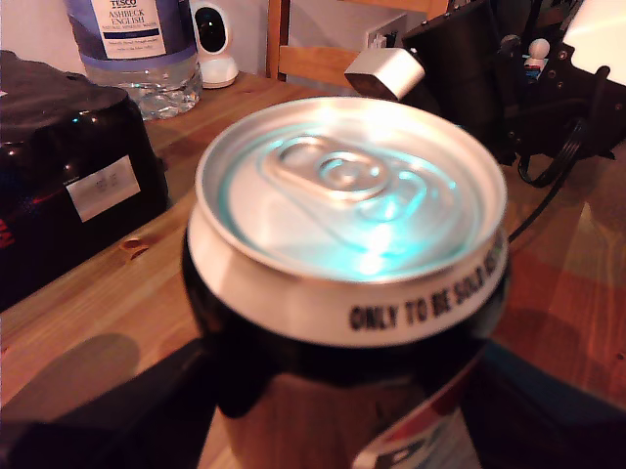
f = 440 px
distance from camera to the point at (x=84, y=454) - 6.9 centimeters
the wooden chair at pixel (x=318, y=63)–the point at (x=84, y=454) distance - 79.7 centimeters
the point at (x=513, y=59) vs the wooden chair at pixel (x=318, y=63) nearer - the point at (x=513, y=59)
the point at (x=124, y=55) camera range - 54.7 centimeters
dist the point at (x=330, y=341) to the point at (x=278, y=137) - 4.4 centimeters
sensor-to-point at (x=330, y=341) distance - 6.4 centimeters
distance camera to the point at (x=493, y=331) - 33.6 centimeters
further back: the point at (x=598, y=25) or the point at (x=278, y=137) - the point at (x=598, y=25)
